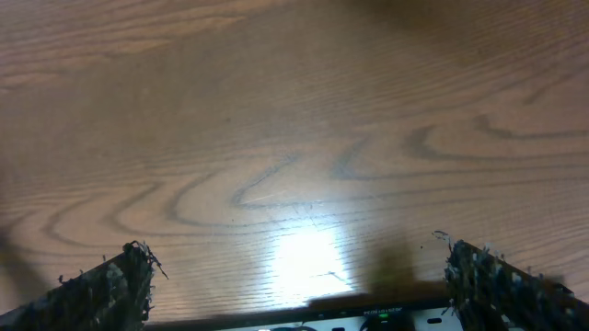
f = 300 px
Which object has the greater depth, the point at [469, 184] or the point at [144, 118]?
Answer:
point at [144, 118]
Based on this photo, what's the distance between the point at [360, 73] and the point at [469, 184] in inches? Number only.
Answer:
7.1
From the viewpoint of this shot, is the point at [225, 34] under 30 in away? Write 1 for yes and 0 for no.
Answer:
1
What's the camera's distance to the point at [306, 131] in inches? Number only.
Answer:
14.6
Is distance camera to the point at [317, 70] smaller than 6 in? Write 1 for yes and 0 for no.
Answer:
0
